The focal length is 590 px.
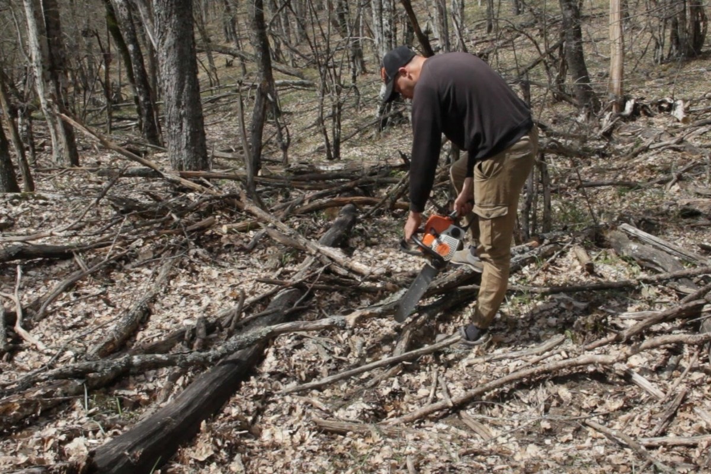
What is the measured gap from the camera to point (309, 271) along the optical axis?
17.3 feet

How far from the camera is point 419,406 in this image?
390 cm

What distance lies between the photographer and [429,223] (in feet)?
12.9

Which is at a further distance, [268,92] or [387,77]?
[268,92]

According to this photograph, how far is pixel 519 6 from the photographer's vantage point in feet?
82.9

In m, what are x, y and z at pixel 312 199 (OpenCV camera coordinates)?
(-0.50, -0.44, 6.83)

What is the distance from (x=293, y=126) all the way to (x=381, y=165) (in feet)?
23.3

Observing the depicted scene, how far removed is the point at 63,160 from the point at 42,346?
19.2 ft

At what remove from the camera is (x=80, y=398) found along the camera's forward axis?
3.90 meters

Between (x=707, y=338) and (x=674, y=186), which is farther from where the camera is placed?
(x=674, y=186)

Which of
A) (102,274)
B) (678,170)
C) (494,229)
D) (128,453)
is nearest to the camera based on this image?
(128,453)

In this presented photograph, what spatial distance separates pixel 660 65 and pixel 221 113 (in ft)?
36.5

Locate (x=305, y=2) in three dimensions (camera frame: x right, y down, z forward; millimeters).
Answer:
(-907, -4256, 10648)

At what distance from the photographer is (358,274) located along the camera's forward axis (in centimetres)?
497

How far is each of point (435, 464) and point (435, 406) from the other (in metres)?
0.45

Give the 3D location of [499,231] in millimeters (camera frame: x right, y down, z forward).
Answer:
(956, -37, 3896)

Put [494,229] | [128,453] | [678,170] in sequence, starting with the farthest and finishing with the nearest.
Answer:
[678,170], [494,229], [128,453]

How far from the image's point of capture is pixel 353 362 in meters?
4.35

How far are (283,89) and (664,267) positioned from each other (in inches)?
562

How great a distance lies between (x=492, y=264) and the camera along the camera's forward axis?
405cm

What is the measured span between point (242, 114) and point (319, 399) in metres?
3.64

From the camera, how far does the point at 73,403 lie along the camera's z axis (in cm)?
387

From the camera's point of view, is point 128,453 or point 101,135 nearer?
point 128,453
